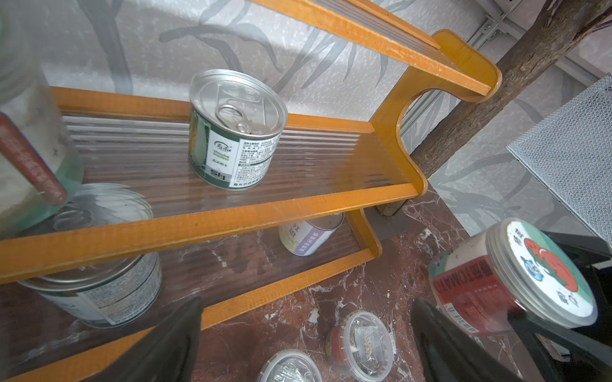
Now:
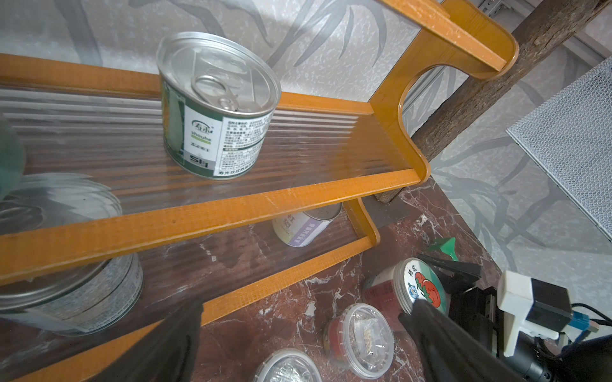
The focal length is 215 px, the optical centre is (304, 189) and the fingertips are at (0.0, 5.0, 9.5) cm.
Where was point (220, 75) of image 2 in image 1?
[238, 104]
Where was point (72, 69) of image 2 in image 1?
[117, 99]
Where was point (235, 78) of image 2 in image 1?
[250, 106]
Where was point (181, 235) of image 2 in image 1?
[202, 236]
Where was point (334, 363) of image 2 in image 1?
[336, 369]
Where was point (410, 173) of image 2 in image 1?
[409, 187]
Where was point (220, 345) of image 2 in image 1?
[228, 346]
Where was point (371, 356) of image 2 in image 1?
[371, 362]
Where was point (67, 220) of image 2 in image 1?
[109, 221]
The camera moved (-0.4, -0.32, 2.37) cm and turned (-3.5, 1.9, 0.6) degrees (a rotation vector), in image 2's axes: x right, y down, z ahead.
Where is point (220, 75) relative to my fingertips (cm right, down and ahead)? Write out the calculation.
Match in image 1: (238, 104)
Lens distortion: small
With the camera's turn undone = (238, 104) rotated by (3.5, -1.9, -0.6) degrees = (227, 88)
Shift in y = 88 - 75 = 13 px
Pixels from centre = 88 - 189 = -101 px
Depth = (focal length · move down - pixels from centre · move ahead) / shift = (215 · (-0.32) - (-101) · 2.37) / 13 = (-68.8 - (-239.37)) / 13 = 170.57 / 13 = 13.1 cm
Right of the camera ≈ -5.1 cm
Down from the camera ≈ -6.6 cm
Offset = (right, down, depth) - fingertips = (-5.1, -6.6, 13.1) - (0.0, 5.0, 9.5) = (-5.1, -11.6, 3.6) cm
Would the fingertips close on that exact spot? no
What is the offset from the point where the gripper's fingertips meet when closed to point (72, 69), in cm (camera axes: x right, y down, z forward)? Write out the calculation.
Match in image 1: (117, 99)
Lens distortion: small
With the camera's turn undone = (117, 99) rotated by (3.5, -1.9, -0.6) degrees = (97, 82)
Shift in x = 97 - 72 = 25 px
Pixels from centre = 97 - 304 = -207 px
Depth = (focal length · move right - pixels from centre · move ahead) / shift = (215 · (-0.4) - (-207) · 2.37) / 25 = (-86 - (-490.59)) / 25 = 404.59 / 25 = 16.2 cm
Right of the camera ≈ -17.6 cm
Down from the camera ≈ -8.6 cm
Offset = (right, down, depth) - fingertips = (-17.6, -8.6, 16.2) - (0.0, 5.0, 9.5) = (-17.6, -13.6, 6.7) cm
Would the fingertips close on that exact spot? no
